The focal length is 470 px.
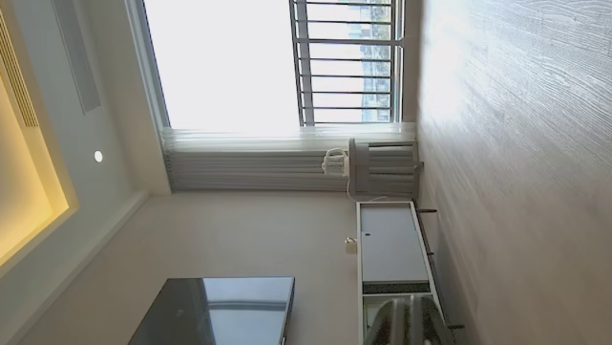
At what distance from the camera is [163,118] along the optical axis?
4.486m

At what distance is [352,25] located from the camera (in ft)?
12.879

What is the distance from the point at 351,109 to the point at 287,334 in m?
2.253

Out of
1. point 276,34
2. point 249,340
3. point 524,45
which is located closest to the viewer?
point 524,45

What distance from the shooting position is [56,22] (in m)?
3.826

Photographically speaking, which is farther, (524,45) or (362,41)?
(362,41)

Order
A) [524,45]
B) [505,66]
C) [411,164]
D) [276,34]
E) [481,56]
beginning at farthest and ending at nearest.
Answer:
[276,34]
[411,164]
[481,56]
[505,66]
[524,45]

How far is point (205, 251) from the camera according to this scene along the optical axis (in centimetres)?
333.3

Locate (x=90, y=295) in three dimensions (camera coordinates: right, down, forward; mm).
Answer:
(-1284, 755, 3074)

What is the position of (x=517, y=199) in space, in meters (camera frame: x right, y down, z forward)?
(0.650, 0.076, 1.375)

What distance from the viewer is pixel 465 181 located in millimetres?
2091

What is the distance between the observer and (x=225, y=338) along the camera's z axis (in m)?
2.371

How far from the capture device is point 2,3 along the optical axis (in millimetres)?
3202

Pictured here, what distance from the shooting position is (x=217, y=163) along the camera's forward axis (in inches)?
166.62

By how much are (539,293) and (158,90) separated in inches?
152.63

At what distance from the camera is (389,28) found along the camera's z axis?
383.4 centimetres

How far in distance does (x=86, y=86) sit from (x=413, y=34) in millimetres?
2528

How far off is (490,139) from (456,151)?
1.893ft

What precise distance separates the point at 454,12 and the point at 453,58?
0.688ft

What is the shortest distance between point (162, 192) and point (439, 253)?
8.522ft

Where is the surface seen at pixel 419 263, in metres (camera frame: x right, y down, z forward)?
(0.536, 0.429, 2.170)

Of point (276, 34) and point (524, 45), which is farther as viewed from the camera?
point (276, 34)

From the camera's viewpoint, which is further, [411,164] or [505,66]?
[411,164]
